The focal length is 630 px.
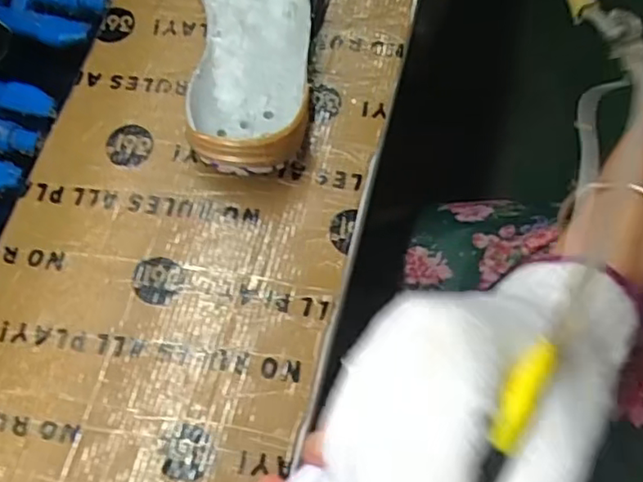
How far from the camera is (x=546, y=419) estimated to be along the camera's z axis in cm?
21.9

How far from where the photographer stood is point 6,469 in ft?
1.211

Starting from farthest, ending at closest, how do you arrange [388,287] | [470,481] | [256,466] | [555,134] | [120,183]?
1. [555,134]
2. [388,287]
3. [120,183]
4. [256,466]
5. [470,481]

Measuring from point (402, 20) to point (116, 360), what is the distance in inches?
12.70

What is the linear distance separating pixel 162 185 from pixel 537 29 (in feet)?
3.313

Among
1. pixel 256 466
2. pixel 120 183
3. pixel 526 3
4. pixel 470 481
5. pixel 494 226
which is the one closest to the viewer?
pixel 470 481

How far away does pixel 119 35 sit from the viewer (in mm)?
468

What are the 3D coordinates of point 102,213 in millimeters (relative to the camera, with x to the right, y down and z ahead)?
(-151, -19, 421)

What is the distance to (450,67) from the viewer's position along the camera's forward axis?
1.241 metres

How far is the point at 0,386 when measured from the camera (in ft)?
1.256

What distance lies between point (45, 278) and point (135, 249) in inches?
2.41

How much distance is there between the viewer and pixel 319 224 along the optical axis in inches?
16.77

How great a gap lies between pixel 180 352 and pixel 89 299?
7.1 cm

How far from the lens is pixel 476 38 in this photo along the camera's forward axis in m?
1.182

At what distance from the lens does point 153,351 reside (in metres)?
0.394

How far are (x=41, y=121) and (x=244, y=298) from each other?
236mm

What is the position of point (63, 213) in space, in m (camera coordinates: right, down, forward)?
(-0.178, -0.019, 0.419)

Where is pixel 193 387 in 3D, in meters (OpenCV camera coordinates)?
(-0.080, 0.090, 0.388)

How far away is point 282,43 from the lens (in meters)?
0.439

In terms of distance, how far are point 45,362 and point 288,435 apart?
0.521 ft

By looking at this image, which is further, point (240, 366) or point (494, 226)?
point (494, 226)

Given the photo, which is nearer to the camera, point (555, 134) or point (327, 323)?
point (327, 323)

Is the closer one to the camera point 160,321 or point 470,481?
point 470,481
